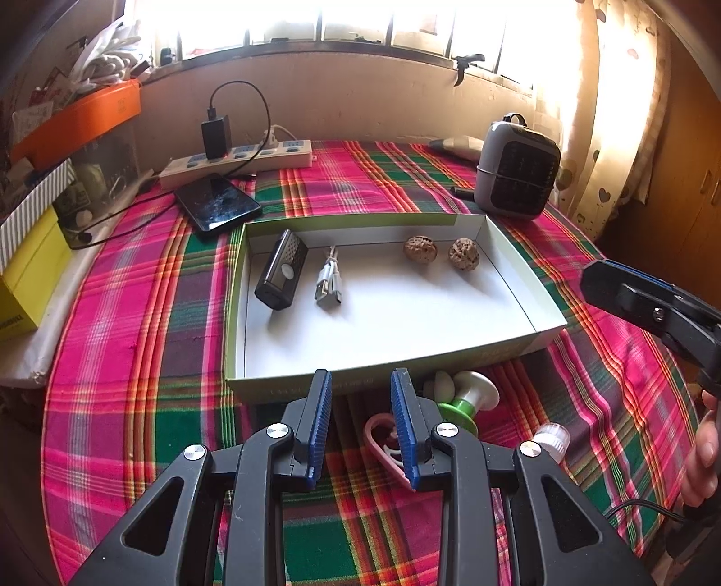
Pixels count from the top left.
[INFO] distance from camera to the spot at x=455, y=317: 21.5 centimeters.
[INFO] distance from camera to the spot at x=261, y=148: 34.3 centimeters.
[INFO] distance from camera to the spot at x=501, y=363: 19.0 centimeters.
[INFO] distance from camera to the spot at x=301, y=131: 47.9 centimeters.
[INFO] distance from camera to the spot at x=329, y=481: 13.3 centimeters.
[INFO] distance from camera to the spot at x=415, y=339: 19.8 centimeters.
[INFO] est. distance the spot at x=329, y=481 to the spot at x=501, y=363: 14.8 centimeters.
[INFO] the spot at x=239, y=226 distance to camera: 27.1 centimeters.
